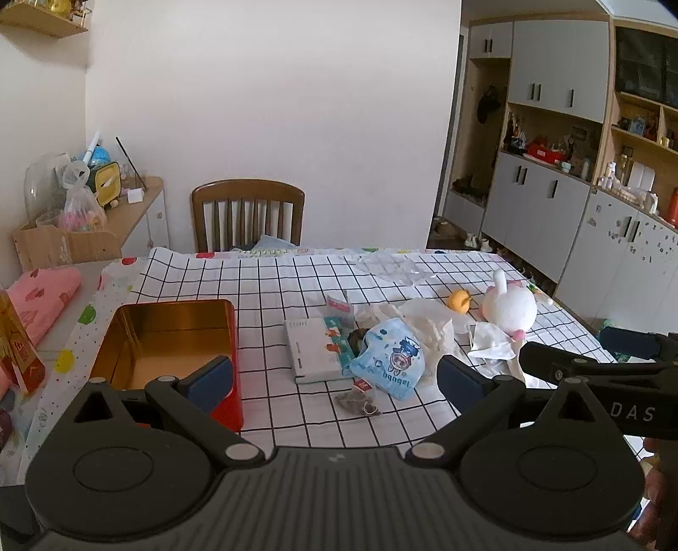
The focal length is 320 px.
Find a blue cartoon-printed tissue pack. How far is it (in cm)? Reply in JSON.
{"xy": [392, 360], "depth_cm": 41.4}
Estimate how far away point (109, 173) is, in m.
0.812
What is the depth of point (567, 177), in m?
1.759
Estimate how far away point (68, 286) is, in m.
0.462
